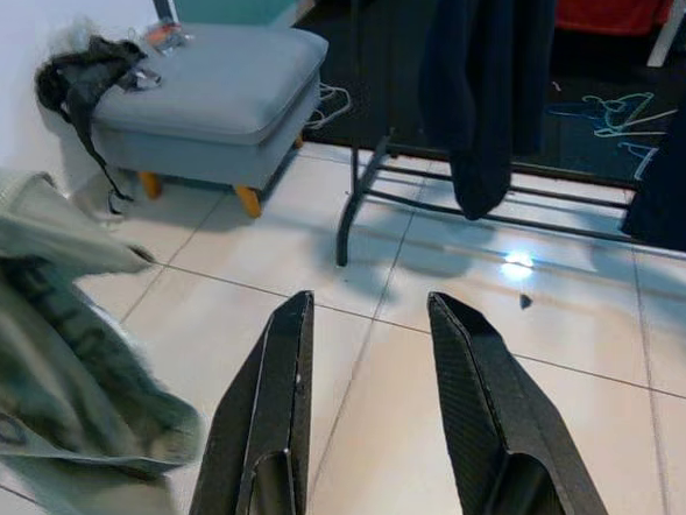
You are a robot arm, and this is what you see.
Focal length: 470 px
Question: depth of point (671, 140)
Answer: 0.808 metres

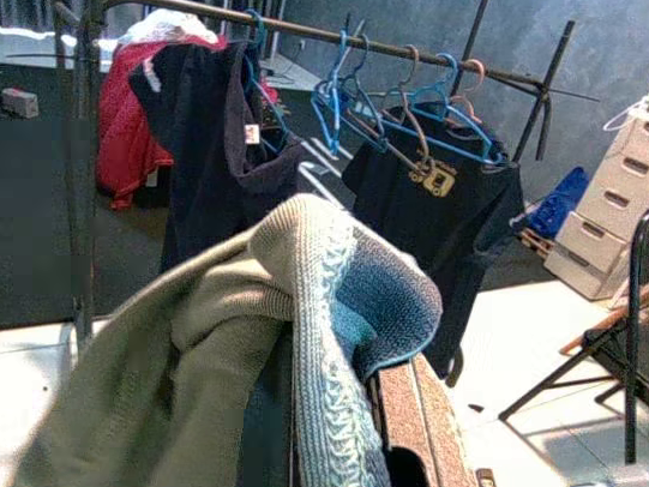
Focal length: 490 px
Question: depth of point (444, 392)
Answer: 0.079 metres

